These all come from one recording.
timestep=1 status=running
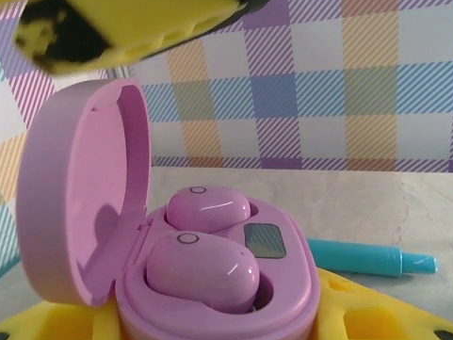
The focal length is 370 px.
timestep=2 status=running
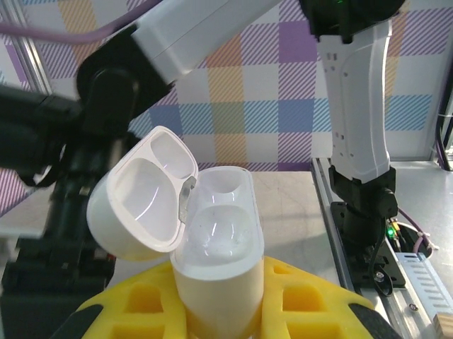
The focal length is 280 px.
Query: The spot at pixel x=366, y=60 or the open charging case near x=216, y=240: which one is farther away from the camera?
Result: The spot at pixel x=366, y=60
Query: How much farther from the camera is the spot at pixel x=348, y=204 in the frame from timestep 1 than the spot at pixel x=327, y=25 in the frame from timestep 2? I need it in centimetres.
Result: 27 centimetres
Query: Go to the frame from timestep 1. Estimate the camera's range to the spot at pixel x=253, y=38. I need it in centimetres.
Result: 69 centimetres
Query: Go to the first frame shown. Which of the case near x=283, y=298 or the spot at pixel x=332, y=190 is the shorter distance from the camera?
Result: The case near x=283, y=298
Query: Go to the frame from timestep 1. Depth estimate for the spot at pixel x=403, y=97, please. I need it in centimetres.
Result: 65 centimetres
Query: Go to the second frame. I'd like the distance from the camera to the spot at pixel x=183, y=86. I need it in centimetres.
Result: 72 centimetres
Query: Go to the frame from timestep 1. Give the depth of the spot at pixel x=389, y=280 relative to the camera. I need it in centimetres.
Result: 42 centimetres
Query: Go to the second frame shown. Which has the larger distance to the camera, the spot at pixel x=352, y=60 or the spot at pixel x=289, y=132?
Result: The spot at pixel x=289, y=132
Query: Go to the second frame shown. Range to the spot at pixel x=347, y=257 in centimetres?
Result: 44 centimetres
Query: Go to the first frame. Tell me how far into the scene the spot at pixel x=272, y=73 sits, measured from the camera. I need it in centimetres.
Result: 71 centimetres
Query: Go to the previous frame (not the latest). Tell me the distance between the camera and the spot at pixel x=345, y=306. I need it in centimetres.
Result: 7 centimetres
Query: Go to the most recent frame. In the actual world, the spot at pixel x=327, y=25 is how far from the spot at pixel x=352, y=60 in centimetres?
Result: 5 centimetres
